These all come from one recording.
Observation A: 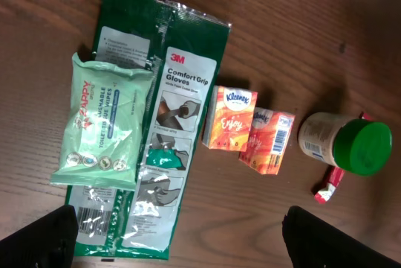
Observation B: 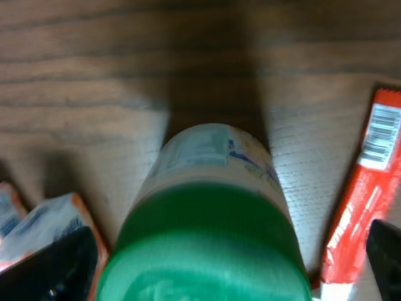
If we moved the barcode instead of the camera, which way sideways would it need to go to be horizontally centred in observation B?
Left.

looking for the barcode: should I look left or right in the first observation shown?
Left.

